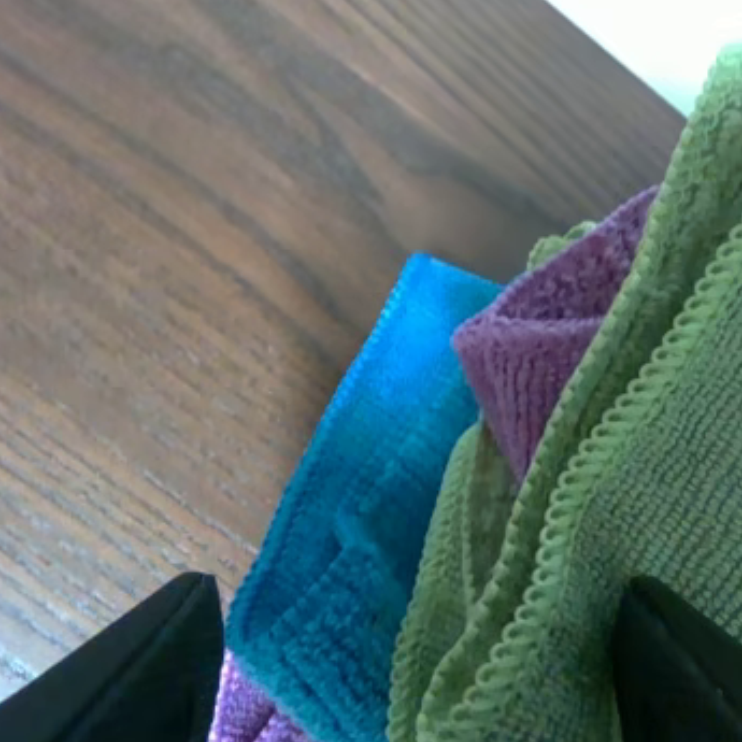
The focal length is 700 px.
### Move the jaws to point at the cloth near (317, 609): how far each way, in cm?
1.5 centimetres left, 1.8 centimetres down.

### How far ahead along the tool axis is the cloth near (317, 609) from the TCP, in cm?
About 1.8 centimetres.

